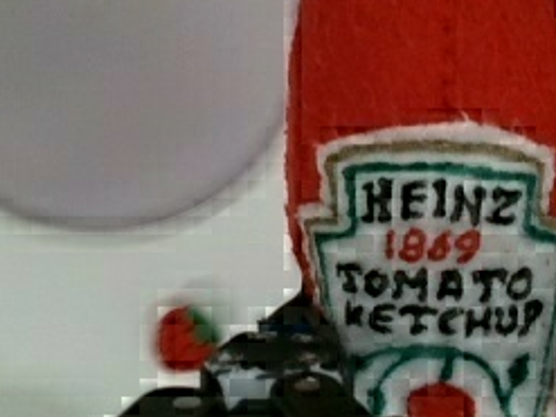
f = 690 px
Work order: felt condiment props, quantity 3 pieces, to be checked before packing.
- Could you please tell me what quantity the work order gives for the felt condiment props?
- 3 pieces
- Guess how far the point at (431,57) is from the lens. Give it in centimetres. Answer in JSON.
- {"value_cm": 11.9}
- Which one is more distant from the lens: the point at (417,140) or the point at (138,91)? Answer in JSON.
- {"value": "point at (138,91)"}
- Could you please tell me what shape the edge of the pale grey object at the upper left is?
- Curved, like part of a circle.
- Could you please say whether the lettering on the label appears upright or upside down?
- The lettering appears upright.
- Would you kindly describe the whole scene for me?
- A red, fuzzy fabric item with a Heinz tomato ketchup label fills much of the right side, with black gripper parts at the bottom. On the left is a pale grey object with a curved edge on a whitish surface. Below it is a small, blurry red object with a green patch.
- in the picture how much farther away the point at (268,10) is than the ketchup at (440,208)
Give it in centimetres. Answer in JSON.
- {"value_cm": 28.9}
